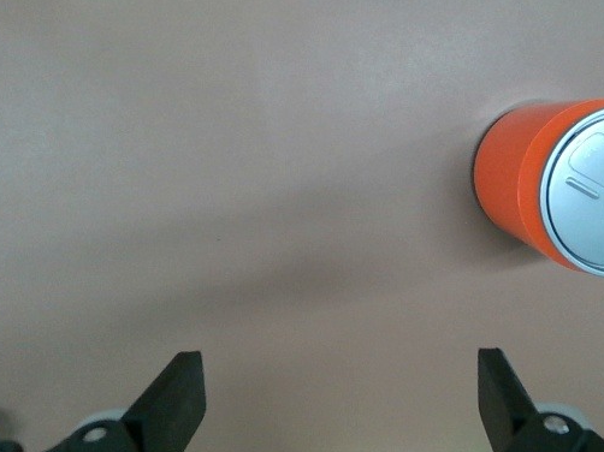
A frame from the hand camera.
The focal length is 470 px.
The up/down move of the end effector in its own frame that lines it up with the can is 32 millimetres up.
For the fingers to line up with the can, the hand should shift 228 millimetres right.
